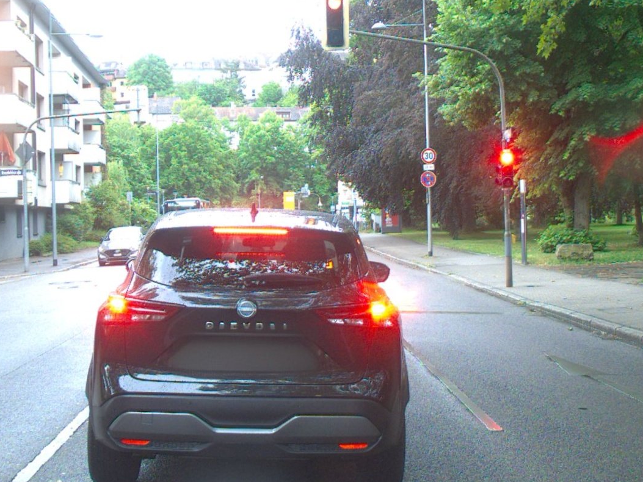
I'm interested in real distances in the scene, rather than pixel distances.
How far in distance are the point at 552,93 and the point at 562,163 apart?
2.63m

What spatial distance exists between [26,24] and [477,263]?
2521cm

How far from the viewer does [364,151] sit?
2214 inches

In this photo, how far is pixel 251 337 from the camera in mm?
5093

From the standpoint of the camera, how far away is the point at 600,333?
14.6 metres

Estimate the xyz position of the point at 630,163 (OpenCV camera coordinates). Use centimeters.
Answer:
(1046, -252, 3362)

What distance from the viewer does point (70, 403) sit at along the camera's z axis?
8417 millimetres

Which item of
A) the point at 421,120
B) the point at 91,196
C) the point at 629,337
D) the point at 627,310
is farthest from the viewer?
the point at 91,196

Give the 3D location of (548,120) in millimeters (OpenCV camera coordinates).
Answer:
(7898, -3995, 34428)

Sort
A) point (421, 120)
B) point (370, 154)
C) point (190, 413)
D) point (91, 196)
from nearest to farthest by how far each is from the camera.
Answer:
point (190, 413) < point (421, 120) < point (370, 154) < point (91, 196)

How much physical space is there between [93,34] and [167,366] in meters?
35.6

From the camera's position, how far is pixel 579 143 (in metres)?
32.9

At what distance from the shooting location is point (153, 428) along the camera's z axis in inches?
194

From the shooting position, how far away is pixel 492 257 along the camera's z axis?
3553 centimetres

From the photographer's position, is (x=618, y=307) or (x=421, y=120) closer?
(x=618, y=307)

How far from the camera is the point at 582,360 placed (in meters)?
11.6

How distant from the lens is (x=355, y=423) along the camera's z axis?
5.08m

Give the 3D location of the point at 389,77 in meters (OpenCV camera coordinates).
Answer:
(4.03, -9.22, 58.23)

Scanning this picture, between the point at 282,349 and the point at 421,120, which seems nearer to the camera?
the point at 282,349

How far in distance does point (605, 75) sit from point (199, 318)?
101ft

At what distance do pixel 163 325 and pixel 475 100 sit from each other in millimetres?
27911

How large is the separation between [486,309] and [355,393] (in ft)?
44.8

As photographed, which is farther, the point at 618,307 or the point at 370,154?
the point at 370,154
